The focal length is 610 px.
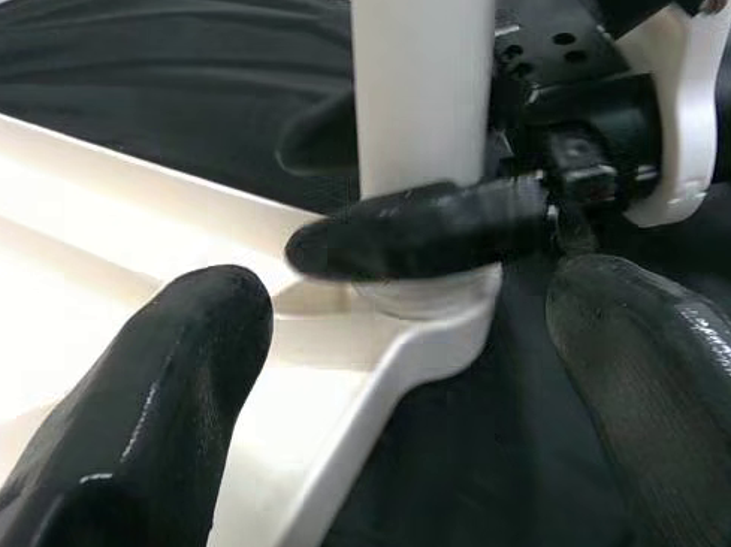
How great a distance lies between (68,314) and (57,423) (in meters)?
0.187

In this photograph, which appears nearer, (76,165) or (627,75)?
(627,75)

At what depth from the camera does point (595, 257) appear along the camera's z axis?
9.5cm

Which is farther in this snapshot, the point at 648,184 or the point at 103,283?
the point at 103,283

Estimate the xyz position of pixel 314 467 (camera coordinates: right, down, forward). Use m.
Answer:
(-0.014, 0.051, 0.164)

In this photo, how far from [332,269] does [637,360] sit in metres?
0.096

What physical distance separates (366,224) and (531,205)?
0.040 m

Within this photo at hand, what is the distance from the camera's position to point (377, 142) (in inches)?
5.62

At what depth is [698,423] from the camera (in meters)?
0.064

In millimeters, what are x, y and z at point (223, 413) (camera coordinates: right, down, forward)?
(-19, 18, 81)

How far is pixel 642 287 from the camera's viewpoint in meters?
0.079

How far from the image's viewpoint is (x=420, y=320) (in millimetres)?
180

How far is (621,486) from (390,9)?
0.092m

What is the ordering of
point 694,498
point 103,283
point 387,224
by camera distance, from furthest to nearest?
point 103,283
point 387,224
point 694,498

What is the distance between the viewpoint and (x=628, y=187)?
0.510 ft

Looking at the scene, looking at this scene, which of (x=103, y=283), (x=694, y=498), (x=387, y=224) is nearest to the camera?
(x=694, y=498)

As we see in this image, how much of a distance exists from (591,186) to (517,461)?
8.5cm

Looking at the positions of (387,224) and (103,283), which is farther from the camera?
(103,283)

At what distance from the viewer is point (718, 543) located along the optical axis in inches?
2.45

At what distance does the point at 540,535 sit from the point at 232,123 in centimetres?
24.5

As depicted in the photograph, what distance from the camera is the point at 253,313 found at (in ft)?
0.302

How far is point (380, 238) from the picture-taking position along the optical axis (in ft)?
0.483

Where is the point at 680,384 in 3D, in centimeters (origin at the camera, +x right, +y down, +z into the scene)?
(3.5, 1.2, 6.7)
